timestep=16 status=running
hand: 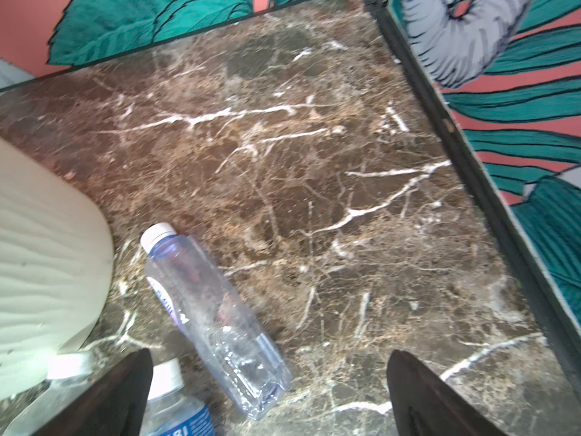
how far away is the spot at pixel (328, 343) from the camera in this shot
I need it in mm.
That's 238mm.
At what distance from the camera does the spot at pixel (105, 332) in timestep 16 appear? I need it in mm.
It's roughly 236mm from the lens.
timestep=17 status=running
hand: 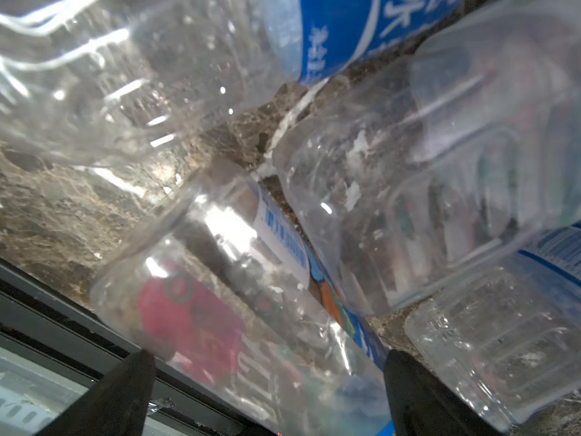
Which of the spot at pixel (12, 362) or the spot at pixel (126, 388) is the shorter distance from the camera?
The spot at pixel (126, 388), it seems.
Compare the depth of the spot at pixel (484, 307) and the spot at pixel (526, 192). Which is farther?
The farther one is the spot at pixel (484, 307).
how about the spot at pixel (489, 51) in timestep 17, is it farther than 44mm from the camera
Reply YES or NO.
YES
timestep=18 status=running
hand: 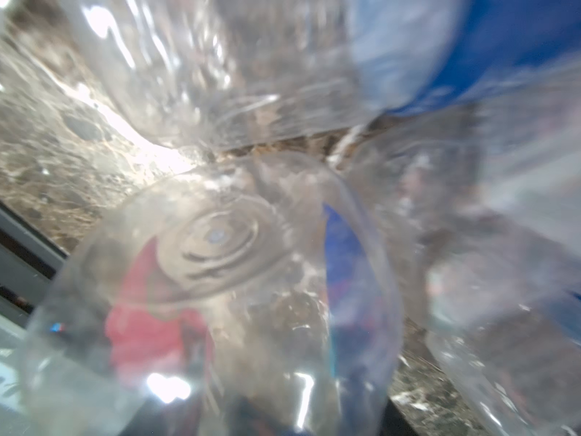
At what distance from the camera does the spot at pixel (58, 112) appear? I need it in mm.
Close to 94mm.
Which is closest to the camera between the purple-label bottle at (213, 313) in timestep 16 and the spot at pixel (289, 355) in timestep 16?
The purple-label bottle at (213, 313) in timestep 16, by the look of it.
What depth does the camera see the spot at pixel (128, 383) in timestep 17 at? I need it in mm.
Close to 73mm.
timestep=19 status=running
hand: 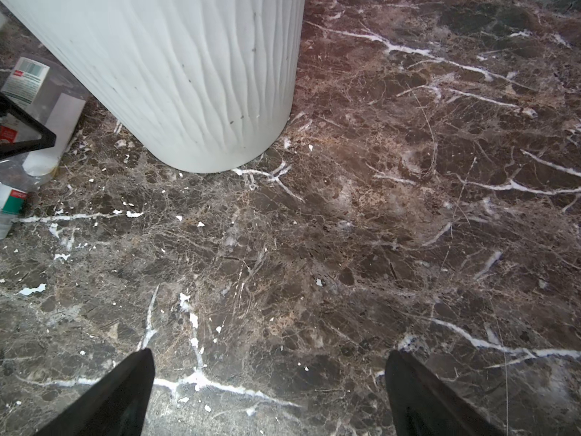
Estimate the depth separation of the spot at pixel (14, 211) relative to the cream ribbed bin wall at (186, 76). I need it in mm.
Close to 98mm.
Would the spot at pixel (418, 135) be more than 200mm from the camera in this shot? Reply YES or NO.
YES
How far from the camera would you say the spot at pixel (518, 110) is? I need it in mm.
I'd say 340mm.
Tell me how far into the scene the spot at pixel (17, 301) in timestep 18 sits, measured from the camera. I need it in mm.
Approximately 123mm.
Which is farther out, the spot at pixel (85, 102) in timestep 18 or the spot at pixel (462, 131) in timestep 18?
The spot at pixel (462, 131) in timestep 18, it's more distant.
